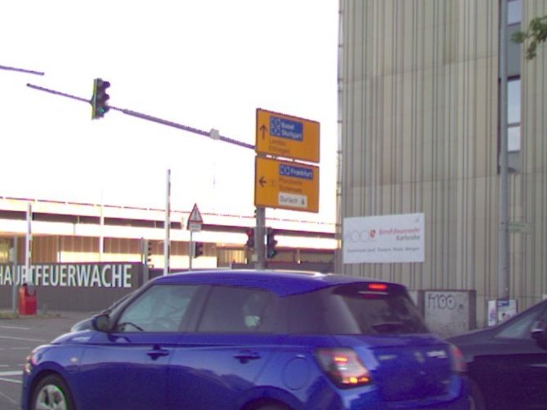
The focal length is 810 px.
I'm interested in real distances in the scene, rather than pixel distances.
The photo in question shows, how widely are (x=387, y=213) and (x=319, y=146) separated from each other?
576 cm

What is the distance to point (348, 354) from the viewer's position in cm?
484

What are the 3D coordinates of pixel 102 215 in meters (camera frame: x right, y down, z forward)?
(-13.13, 0.82, 63.08)

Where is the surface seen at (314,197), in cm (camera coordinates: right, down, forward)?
(119, -18, 2315)

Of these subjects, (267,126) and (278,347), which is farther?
(267,126)

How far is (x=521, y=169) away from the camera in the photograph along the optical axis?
81.7 ft

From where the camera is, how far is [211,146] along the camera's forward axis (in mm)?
20688

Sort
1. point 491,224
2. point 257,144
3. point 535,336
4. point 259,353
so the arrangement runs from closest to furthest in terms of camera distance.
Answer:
1. point 259,353
2. point 535,336
3. point 257,144
4. point 491,224

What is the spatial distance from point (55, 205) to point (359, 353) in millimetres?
59315

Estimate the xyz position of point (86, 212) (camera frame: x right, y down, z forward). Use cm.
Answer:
(-1415, 61, 6222)

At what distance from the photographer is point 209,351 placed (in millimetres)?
5460

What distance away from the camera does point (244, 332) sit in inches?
210

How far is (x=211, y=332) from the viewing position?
5520 millimetres

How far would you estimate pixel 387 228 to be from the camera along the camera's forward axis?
28.1m

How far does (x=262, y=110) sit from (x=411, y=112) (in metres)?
7.66

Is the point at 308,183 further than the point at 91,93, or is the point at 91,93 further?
the point at 308,183

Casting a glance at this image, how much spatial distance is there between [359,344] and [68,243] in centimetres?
4983

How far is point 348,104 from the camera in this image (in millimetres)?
29676

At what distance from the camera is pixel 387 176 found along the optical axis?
2820 cm

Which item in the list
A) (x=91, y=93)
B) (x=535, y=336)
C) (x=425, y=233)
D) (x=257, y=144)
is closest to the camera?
(x=535, y=336)

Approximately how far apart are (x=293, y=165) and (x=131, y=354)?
17.0m

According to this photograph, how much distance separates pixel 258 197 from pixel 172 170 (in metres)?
11.0

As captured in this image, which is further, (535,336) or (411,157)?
(411,157)
